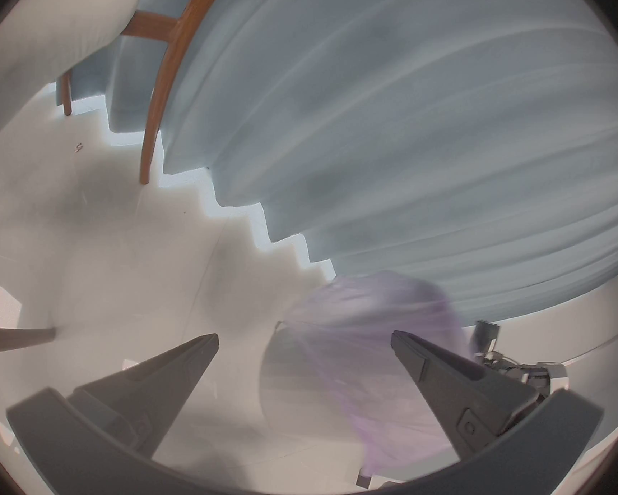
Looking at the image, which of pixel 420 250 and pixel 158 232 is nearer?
pixel 158 232

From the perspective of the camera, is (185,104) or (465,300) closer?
(185,104)

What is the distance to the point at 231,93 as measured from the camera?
26.0cm

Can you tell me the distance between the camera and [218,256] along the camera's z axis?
1.637ft

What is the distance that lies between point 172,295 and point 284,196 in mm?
409

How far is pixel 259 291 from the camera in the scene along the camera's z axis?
0.619 m

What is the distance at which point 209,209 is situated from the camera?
1.652ft

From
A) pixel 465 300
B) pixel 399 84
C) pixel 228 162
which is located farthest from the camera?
pixel 465 300

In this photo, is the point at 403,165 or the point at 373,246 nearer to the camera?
the point at 403,165

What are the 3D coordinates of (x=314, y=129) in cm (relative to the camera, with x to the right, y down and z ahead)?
(1.1, -19.8, 27.9)

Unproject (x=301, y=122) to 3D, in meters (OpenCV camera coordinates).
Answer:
(-0.012, -0.218, 0.287)

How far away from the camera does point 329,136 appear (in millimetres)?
318

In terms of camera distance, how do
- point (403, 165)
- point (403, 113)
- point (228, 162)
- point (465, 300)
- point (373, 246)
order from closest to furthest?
point (403, 113), point (403, 165), point (228, 162), point (373, 246), point (465, 300)

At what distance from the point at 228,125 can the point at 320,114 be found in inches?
8.58

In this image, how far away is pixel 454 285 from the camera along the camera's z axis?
72.6 centimetres

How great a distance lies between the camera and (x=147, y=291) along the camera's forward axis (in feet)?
1.116

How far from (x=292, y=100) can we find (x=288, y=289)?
0.615 m

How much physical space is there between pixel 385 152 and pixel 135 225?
604 millimetres

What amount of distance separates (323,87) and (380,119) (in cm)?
12.2

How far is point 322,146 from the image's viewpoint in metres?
0.347

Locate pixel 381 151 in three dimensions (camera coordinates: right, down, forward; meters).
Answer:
(0.158, -0.203, 0.358)

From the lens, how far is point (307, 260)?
0.833m

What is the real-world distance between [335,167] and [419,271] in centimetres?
53.7
